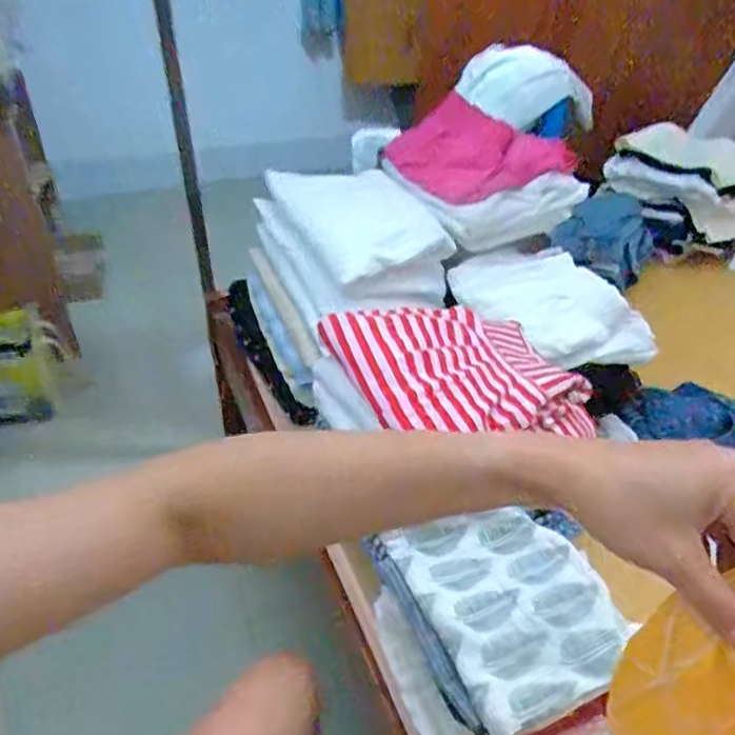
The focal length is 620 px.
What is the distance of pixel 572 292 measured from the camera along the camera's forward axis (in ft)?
2.622

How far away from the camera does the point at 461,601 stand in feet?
1.744

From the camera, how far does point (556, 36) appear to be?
1500 millimetres

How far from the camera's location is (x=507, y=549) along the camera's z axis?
57.0cm

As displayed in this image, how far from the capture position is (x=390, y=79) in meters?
1.633

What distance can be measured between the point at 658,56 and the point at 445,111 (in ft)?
3.105

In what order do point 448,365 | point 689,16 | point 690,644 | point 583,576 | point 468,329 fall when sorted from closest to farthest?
point 690,644, point 583,576, point 448,365, point 468,329, point 689,16

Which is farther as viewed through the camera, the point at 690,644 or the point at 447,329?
the point at 447,329

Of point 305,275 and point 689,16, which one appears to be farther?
point 689,16

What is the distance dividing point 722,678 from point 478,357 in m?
0.373

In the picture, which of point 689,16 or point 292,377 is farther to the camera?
point 689,16

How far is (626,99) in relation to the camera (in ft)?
5.235

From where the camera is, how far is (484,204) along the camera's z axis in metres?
0.865

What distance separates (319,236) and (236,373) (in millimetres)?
328

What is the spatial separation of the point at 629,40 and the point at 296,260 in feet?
3.846

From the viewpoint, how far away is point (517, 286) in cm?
81.6

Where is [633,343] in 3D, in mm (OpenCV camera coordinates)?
(328, -29, 767)

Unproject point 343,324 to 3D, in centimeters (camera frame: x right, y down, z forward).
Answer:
(-2.5, -4.5, 65.7)

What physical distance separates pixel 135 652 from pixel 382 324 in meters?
0.393

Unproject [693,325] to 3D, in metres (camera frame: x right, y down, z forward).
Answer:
(0.569, -0.073, 1.085)

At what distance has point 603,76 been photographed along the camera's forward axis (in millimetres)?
1580

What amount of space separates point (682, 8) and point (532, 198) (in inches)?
39.66

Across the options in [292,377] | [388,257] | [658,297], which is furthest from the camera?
[658,297]
